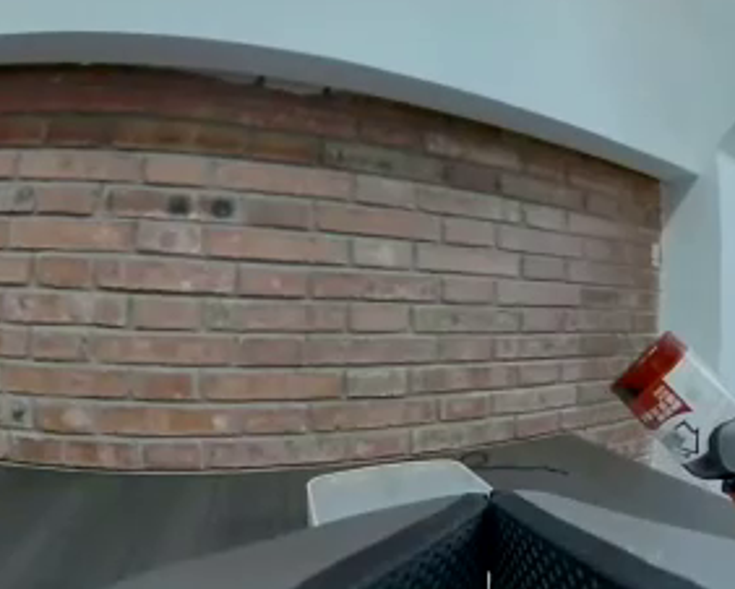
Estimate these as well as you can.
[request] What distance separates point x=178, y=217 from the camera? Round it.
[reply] Approximately 69cm
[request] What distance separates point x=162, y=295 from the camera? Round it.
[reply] Approximately 69cm
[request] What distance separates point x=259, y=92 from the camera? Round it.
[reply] Approximately 72cm
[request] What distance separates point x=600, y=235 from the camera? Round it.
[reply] Approximately 87cm
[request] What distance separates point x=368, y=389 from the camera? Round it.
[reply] Approximately 75cm
